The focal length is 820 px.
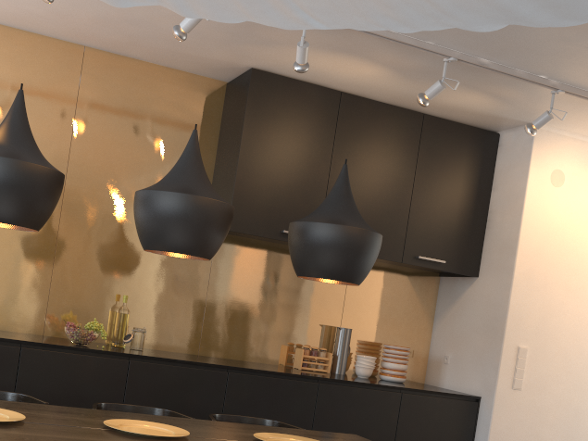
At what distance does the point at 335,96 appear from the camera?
5623mm

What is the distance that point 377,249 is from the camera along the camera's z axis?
11.6 ft

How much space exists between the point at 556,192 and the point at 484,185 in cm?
49

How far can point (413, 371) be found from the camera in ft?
20.8

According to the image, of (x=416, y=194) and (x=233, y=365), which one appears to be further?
(x=416, y=194)

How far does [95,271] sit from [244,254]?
3.50ft

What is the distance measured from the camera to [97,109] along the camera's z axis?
5428 mm

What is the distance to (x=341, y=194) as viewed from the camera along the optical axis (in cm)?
361

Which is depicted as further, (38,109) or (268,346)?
(268,346)

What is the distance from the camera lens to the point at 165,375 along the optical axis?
479cm

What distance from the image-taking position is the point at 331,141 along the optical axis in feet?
18.3

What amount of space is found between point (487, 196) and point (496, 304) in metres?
0.81

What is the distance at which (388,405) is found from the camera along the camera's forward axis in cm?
542

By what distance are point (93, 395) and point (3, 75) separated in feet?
6.92

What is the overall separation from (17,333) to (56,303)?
0.36m

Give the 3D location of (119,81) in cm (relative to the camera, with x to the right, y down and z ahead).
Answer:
(-115, -91, 550)

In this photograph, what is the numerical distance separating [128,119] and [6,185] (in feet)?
8.79

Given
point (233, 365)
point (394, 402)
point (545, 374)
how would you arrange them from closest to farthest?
point (233, 365), point (394, 402), point (545, 374)

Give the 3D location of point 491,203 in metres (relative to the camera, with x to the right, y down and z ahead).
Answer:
(1.42, -0.11, 6.09)

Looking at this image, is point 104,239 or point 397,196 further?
point 397,196

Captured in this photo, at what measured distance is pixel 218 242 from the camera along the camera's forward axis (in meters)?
3.29

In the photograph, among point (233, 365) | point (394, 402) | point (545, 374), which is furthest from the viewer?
point (545, 374)

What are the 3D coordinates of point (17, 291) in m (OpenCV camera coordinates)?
(-1.77, 0.45, 5.14)
